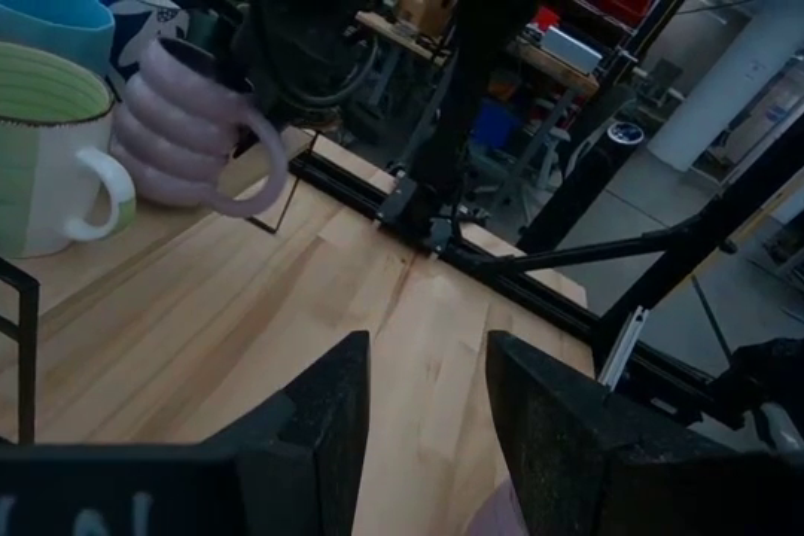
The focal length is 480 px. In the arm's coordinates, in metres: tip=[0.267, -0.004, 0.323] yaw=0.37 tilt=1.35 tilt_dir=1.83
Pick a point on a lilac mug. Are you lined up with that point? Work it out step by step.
Lilac mug: pixel (183, 113)
Spot straight below the gripper: below the image
Offset right in the image: about -0.128 m
Offset up in the image: about 0.246 m
Image right, in the arm's axes = (cos(yaw), sin(yaw)) = (cos(0.37), sin(0.37)) = (0.932, 0.362)
Image up, in the arm's axes = (-sin(yaw), cos(yaw)) = (-0.362, 0.932)
Move = offset right * image right + offset up * image up = -0.128 * (0.932, 0.362) + 0.246 * (-0.362, 0.932) = (-0.208, 0.183) m
New position = tip + move = (0.267, -0.004) + (-0.208, 0.183) = (0.059, 0.179) m
Distance to move = sqrt((-0.208)^2 + 0.183^2) = 0.277 m
Lined up (within 0.02 m)? 0.277 >= 0.02, so no
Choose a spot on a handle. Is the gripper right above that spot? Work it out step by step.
Handle: pixel (94, 158)
Spot straight below the gripper: below the image
Offset right in the image: about -0.145 m
Offset up in the image: about 0.166 m
Image right, in the arm's axes = (cos(yaw), sin(yaw)) = (cos(0.37), sin(0.37)) = (0.932, 0.362)
Image up, in the arm's axes = (-sin(yaw), cos(yaw)) = (-0.362, 0.932)
Move = offset right * image right + offset up * image up = -0.145 * (0.932, 0.362) + 0.166 * (-0.362, 0.932) = (-0.195, 0.102) m
New position = tip + move = (0.267, -0.004) + (-0.195, 0.102) = (0.072, 0.098) m
Distance to move = sqrt((-0.195)^2 + 0.102^2) = 0.220 m
Lined up (within 0.02 m)? 0.220 >= 0.02, so no
